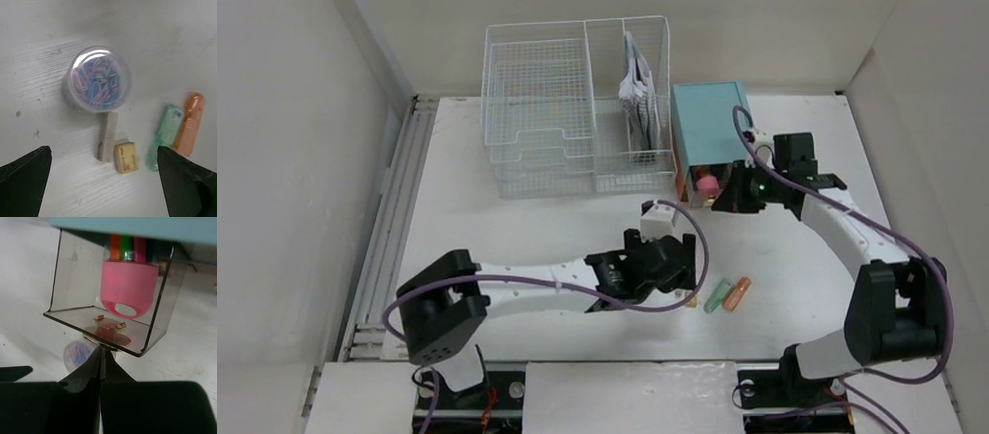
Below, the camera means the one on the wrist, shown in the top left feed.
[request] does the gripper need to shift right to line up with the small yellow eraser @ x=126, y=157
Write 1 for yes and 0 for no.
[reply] 1
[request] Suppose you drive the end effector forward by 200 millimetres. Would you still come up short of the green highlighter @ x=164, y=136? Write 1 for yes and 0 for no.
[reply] 0
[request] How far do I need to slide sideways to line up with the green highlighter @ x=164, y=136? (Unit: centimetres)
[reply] Probably 7.2 centimetres right.
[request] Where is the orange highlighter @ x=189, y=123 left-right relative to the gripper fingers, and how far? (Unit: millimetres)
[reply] Estimate: 105 millimetres right.
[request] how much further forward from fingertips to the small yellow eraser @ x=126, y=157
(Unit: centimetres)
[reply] About 4.3 centimetres, forward only.
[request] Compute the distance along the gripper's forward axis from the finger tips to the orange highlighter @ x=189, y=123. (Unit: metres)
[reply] About 0.091 metres.
